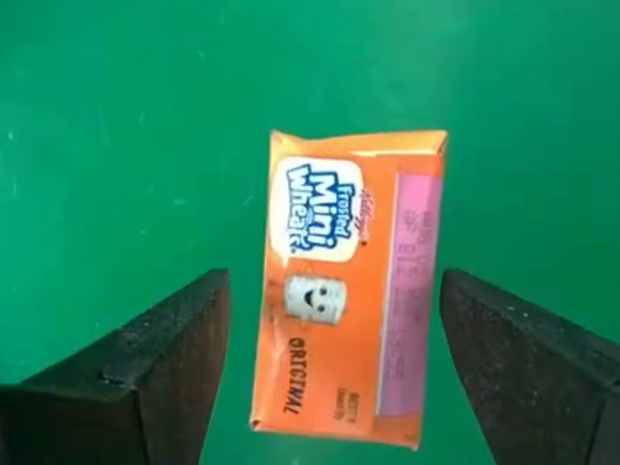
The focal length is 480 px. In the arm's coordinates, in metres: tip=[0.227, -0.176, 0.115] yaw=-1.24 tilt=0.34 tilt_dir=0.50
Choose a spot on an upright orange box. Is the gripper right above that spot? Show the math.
Upright orange box: at (351, 290)
Where the gripper would land: (337, 288)
Offset right in the image ≈ 0.003 m
Offset up in the image ≈ 0.000 m
Image right, in the arm's axes = (cos(yaw), sin(yaw)) = (cos(-1.24), sin(-1.24)) = (0.325, -0.946)
Image up, in the arm's axes = (-sin(yaw), cos(yaw)) = (0.946, 0.325)
Move = offset right · image right + offset up · image up = 0.003 · (0.325, -0.946) + 0.000 · (0.946, 0.325) = (0.001, -0.003) m
Goal = tip + move = (0.227, -0.176) + (0.001, -0.003) = (0.228, -0.179) m
Distance to move = √(0.001² + (-0.003)²) = 0.003 m
Lined up (within 0.02 m)? 0.003 < 0.02, so yes
